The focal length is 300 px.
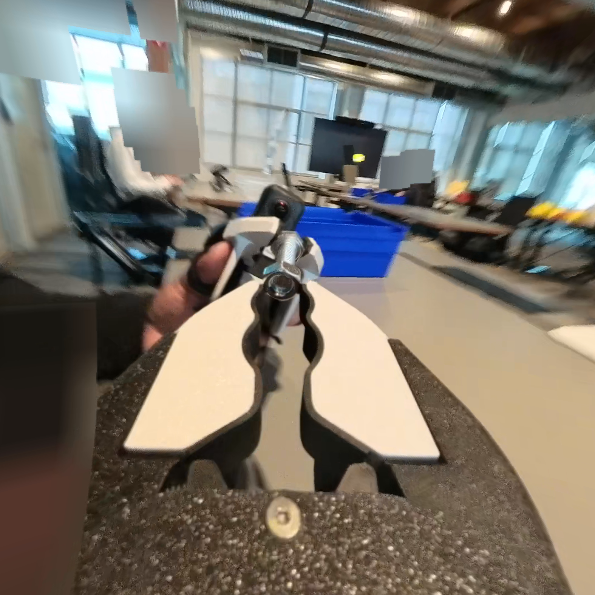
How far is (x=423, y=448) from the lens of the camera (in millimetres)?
64

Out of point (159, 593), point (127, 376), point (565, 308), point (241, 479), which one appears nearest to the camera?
point (159, 593)

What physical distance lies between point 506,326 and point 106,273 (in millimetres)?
2621

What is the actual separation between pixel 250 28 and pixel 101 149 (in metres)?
3.873

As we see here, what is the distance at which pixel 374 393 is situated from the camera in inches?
2.94

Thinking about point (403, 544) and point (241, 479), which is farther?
point (241, 479)

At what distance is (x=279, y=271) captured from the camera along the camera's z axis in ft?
0.457

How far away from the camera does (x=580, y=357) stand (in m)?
0.426

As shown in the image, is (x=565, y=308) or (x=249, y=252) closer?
(x=249, y=252)

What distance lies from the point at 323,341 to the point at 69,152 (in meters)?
5.020

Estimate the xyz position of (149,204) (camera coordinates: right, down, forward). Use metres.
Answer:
(-0.271, -0.167, 0.543)

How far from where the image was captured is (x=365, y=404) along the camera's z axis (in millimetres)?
72

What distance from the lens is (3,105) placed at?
242.5cm

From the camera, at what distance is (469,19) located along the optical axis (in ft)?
14.915

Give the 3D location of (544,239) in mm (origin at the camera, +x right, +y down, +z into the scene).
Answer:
(3430, -794, 4480)

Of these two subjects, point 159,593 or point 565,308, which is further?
point 565,308

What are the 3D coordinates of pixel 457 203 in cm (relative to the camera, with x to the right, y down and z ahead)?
(233.5, -137.3, 466.5)

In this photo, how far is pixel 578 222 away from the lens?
12.089 feet

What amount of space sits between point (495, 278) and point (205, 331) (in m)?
0.820

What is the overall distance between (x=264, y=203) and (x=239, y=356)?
0.781 feet

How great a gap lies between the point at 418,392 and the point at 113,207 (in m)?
0.612

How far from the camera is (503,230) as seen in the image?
2.629m

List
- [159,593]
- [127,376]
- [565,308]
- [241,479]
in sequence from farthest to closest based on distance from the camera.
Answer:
1. [565,308]
2. [241,479]
3. [127,376]
4. [159,593]
